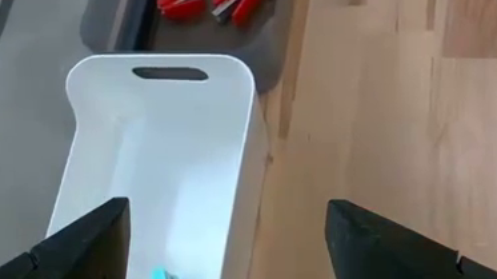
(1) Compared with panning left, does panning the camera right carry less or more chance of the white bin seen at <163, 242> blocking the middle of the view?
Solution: Less.
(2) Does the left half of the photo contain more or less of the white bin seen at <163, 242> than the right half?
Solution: More.
